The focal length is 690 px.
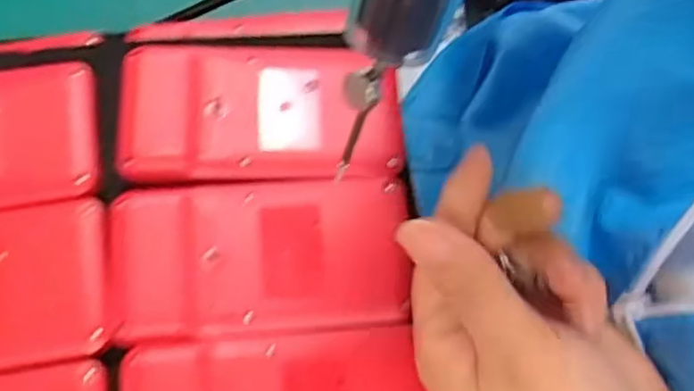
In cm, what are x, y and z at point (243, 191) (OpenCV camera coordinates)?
(-4.3, -0.2, 28.7)

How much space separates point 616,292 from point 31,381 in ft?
0.724

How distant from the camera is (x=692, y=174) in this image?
0.239 meters

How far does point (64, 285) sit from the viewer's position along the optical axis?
0.269 m

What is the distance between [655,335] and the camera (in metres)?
0.243

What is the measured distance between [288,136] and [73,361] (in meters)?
0.123

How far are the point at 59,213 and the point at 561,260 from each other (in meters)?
0.194

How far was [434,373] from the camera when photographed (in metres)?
0.232

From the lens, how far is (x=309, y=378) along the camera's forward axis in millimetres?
262

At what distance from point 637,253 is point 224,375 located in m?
0.154

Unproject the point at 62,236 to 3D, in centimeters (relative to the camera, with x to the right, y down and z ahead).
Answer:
(-11.3, 1.6, 27.5)

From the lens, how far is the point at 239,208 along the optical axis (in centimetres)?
28.3

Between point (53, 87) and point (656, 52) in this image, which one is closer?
point (656, 52)

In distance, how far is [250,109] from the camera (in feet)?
0.981

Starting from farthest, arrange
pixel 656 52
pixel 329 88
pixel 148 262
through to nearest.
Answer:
pixel 329 88
pixel 148 262
pixel 656 52

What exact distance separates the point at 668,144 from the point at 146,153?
0.661 ft

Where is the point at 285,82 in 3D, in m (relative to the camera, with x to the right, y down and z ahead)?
(-0.027, -0.050, 0.303)

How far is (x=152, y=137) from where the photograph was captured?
289 mm

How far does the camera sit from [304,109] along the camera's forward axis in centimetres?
30.0

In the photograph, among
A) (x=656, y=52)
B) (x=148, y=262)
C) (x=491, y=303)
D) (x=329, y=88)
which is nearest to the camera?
(x=491, y=303)

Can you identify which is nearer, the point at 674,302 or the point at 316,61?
the point at 674,302

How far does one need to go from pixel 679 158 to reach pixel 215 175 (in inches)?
6.99

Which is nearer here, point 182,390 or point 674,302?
point 674,302
